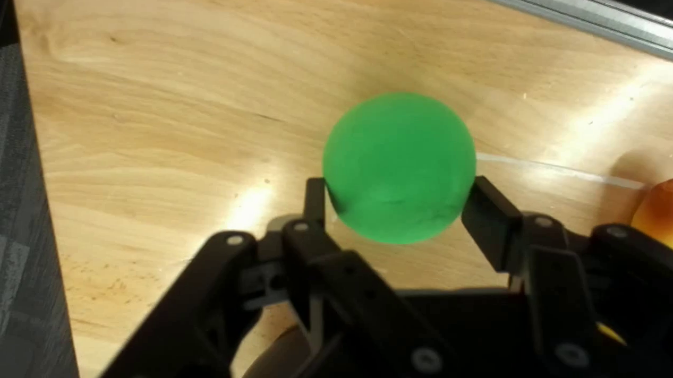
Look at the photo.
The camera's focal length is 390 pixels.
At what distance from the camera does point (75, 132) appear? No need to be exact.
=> Point (75, 132) lies at roughly 0.20 m from the camera.
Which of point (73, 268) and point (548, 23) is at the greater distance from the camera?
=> Comparing how far point (73, 268) and point (548, 23) are from the camera, the farther is point (73, 268).
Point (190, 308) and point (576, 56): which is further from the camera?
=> Checking point (190, 308) against point (576, 56), the farther from the camera turns out to be point (576, 56).
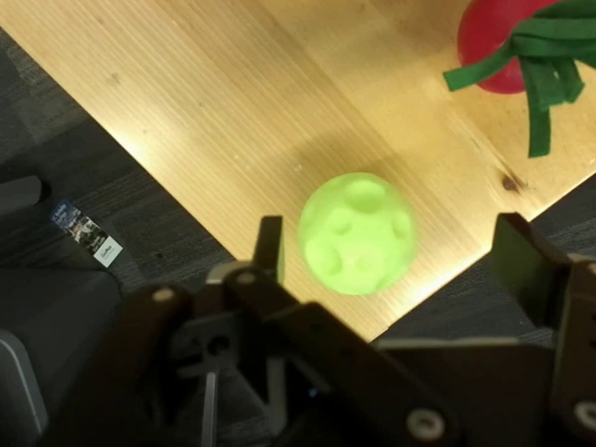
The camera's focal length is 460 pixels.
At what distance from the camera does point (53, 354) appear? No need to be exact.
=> Point (53, 354) lies at roughly 1.02 m from the camera.
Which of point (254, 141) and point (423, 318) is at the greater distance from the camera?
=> Comparing how far point (254, 141) and point (423, 318) are from the camera, the farther is point (423, 318).
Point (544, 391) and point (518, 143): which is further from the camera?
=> Checking point (544, 391) against point (518, 143), the farther from the camera turns out to be point (518, 143).
